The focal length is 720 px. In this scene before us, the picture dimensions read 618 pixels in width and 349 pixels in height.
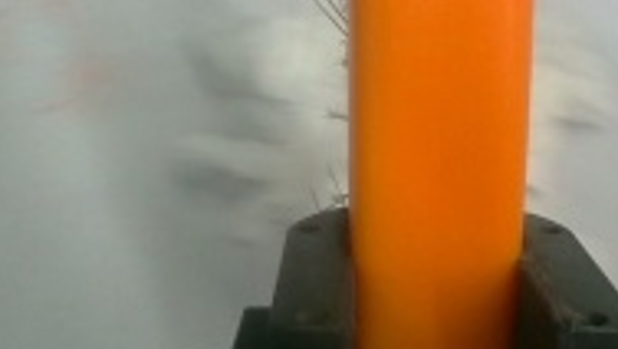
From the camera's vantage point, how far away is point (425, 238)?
0.086 metres

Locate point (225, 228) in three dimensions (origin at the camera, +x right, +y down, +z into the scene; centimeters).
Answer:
(-2.6, 1.7, 22.4)

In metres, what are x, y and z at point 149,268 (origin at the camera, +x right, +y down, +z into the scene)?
(-0.048, 0.029, 0.220)

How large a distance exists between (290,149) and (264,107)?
1.8 cm

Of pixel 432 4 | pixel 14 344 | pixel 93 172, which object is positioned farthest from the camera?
pixel 93 172

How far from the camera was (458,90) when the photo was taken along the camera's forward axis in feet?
0.274

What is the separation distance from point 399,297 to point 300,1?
0.617 ft

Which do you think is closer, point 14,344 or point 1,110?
point 14,344

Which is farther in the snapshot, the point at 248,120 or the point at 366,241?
the point at 248,120

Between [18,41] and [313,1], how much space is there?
0.330ft

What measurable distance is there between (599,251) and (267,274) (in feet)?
0.349

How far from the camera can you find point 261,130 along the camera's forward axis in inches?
9.39

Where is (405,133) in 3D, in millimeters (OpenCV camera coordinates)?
(12, -5, 85)

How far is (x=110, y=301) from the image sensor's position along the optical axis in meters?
0.216

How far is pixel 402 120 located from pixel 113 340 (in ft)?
0.508

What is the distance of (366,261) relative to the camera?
0.292 ft

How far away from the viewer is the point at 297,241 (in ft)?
0.325

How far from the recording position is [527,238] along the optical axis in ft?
0.311

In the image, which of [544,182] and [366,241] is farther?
[544,182]

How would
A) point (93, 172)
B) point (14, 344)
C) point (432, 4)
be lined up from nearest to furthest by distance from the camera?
point (432, 4) → point (14, 344) → point (93, 172)

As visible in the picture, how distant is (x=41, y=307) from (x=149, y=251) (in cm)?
3.5

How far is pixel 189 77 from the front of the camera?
0.246 meters

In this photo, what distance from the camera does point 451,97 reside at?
0.275 ft
